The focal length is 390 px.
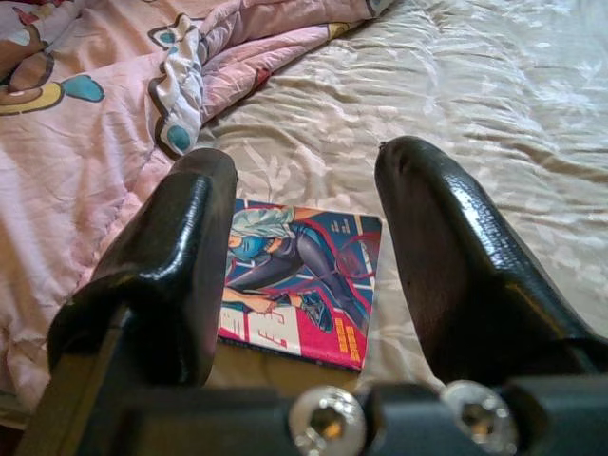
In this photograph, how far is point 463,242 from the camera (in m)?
0.062

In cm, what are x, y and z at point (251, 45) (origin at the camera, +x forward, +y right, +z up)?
(57.4, -7.3, 27.3)

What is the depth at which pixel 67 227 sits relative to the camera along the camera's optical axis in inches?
13.45

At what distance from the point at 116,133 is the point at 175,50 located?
0.152 metres

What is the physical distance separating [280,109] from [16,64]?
14.62 inches

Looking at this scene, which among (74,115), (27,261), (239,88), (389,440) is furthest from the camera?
(239,88)

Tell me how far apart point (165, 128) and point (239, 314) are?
0.232 metres

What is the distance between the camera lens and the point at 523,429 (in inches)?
2.07

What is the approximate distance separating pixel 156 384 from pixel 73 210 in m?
0.337

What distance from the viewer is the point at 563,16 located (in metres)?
0.731

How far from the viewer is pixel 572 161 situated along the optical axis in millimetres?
479

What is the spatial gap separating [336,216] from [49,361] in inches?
12.91

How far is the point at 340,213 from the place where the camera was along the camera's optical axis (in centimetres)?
38.4

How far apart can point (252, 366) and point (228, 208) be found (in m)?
0.259

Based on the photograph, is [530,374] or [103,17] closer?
[530,374]

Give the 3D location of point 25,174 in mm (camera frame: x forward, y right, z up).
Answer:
(348, -251, 47)

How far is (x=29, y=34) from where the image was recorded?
55.8 cm

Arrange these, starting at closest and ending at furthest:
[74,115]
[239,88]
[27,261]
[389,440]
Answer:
[389,440] < [27,261] < [74,115] < [239,88]

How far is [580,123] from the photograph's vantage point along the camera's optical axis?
0.528 metres

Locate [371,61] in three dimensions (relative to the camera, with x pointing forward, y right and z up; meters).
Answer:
(0.618, 0.118, 0.268)

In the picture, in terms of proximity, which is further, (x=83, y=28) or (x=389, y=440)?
(x=83, y=28)

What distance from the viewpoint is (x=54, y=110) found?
1.275ft

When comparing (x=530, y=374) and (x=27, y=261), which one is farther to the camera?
(x=27, y=261)
